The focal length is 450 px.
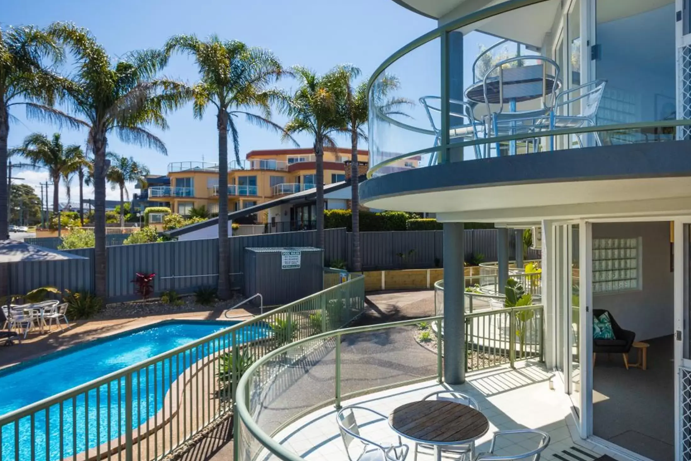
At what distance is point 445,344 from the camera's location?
730cm

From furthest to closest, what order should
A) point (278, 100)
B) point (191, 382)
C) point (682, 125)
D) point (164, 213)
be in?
point (164, 213)
point (278, 100)
point (191, 382)
point (682, 125)

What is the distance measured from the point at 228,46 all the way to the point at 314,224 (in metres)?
14.0

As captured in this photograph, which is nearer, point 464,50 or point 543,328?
point 464,50

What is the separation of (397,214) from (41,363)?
60.2 feet

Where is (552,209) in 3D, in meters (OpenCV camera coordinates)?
(2.64, -0.27, 5.56)

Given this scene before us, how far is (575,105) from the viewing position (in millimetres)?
5321

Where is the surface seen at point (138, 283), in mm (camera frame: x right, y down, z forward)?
(-7384, 1935, 16511)

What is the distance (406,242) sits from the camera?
80.6 feet

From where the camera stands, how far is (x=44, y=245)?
26.6 m

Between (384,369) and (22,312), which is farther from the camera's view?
(22,312)

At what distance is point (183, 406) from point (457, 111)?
5607 mm

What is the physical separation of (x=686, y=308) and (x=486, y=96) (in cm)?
281

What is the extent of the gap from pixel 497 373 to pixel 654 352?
352 centimetres

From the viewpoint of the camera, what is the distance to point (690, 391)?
404 cm

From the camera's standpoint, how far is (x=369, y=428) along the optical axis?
5645mm

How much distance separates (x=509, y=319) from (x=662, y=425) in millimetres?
2724

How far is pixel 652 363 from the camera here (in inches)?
306

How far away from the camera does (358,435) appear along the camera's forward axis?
385cm

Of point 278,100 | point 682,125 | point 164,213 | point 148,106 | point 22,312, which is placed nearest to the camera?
point 682,125

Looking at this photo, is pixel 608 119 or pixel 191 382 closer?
pixel 608 119

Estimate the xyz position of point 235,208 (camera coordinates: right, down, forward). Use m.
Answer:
(-11.10, -2.20, 46.46)

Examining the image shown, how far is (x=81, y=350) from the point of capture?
11.4m
